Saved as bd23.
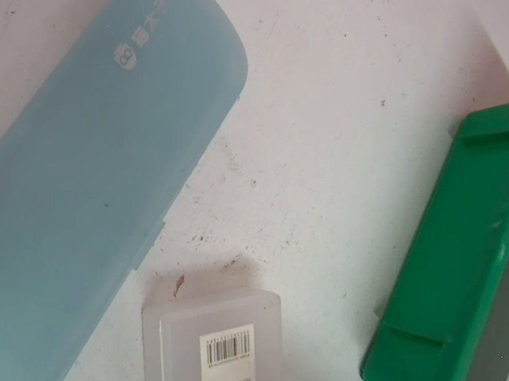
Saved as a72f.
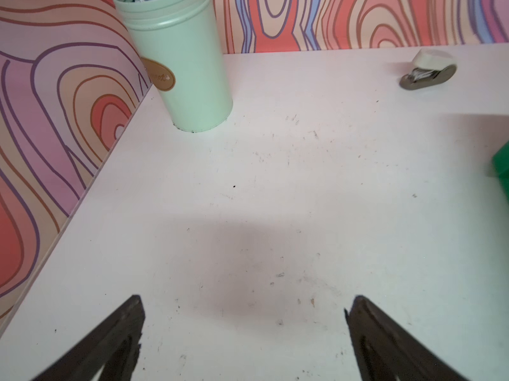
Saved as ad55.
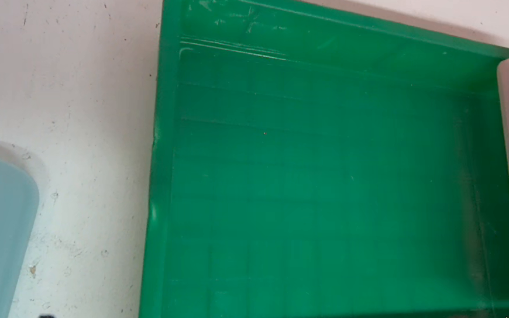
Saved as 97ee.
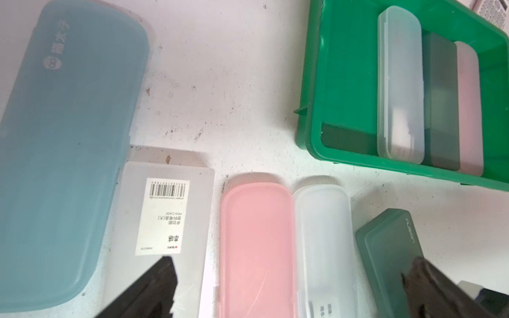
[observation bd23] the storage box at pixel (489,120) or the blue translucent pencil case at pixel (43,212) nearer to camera The blue translucent pencil case.
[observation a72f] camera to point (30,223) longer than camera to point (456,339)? Yep.
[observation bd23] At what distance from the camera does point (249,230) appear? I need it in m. 0.246 metres.
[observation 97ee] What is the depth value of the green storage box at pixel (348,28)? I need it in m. 0.309 metres.
